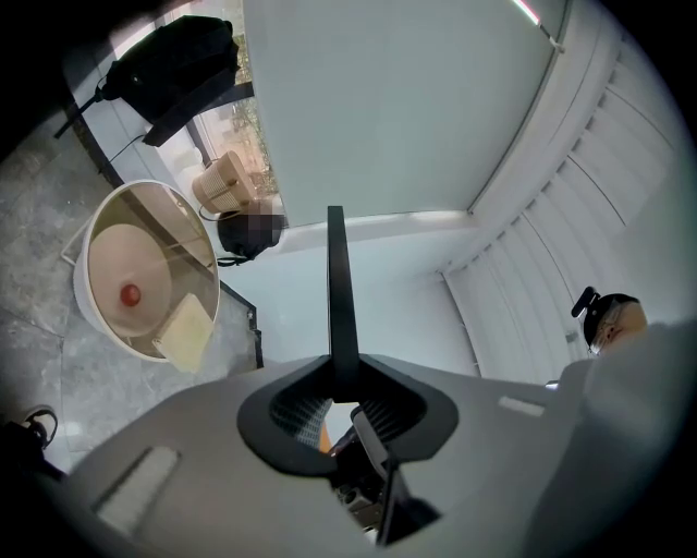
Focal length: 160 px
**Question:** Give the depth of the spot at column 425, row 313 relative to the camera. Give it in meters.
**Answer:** around 2.004 m

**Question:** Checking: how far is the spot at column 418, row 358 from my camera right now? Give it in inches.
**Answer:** around 69.1 in

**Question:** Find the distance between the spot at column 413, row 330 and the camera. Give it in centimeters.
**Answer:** around 189.4 cm

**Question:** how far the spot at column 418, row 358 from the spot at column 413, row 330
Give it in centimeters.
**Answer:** around 33.5 cm

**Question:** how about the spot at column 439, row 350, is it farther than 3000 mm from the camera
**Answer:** no

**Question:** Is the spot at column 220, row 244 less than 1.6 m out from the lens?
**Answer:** yes

